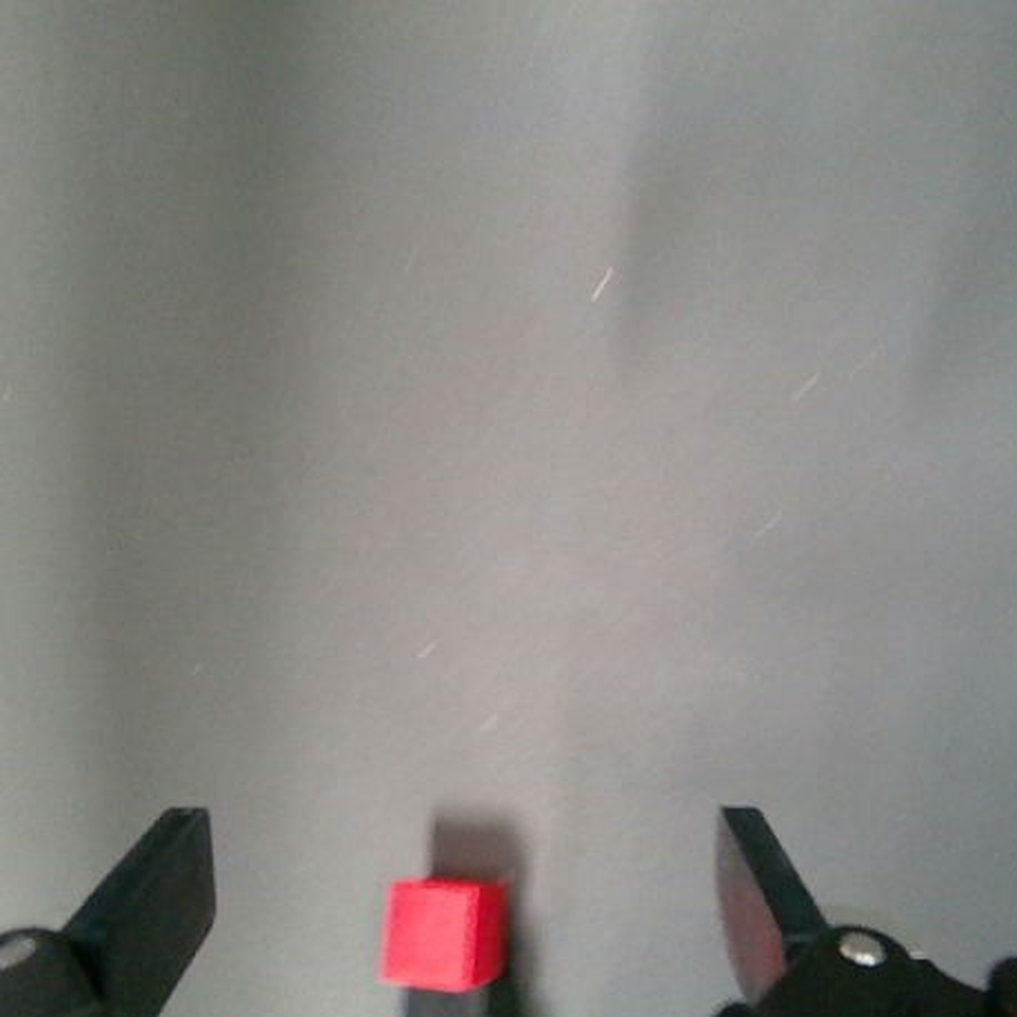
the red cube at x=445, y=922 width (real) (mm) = 47
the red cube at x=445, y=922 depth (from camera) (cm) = 32.9
